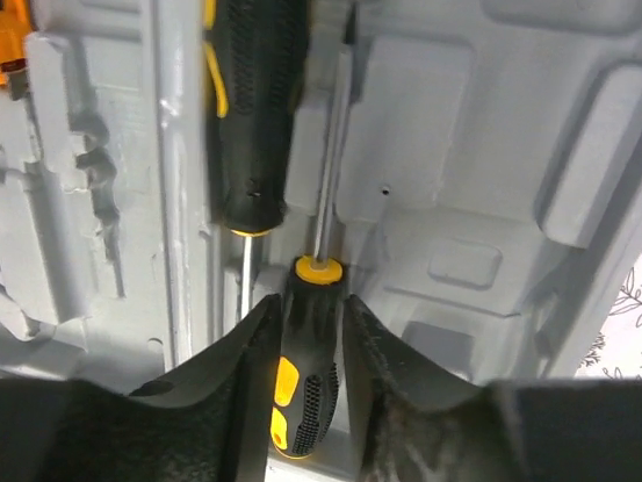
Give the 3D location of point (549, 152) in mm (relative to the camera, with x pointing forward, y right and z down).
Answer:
(118, 59, -23)

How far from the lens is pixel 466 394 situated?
0.070 meters

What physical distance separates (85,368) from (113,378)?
0.58 inches

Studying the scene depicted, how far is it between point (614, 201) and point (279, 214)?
87 millimetres

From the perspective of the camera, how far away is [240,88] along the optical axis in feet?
0.366

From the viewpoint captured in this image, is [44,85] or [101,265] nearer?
[44,85]

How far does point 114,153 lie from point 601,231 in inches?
5.82

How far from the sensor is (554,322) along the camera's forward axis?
0.437 ft

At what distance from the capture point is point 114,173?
6.11 inches

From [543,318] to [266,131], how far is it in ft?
0.325

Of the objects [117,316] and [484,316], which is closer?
[484,316]

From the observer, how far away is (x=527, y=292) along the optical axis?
13.9 cm

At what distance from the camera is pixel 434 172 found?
12.2 centimetres

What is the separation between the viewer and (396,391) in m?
0.071

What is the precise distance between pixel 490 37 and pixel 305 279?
0.268ft

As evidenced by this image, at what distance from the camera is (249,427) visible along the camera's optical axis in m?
0.081

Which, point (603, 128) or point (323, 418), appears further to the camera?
point (323, 418)

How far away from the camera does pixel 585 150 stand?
11.2 cm

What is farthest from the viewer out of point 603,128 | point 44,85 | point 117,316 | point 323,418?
point 117,316

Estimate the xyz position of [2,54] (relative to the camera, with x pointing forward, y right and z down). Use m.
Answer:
(0.131, -0.093, -0.055)

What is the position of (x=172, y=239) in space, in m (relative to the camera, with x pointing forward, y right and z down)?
(0.144, -0.047, 0.000)

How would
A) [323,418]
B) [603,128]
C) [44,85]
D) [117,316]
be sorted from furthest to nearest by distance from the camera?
[117,316], [323,418], [44,85], [603,128]

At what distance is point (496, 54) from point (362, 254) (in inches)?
2.58
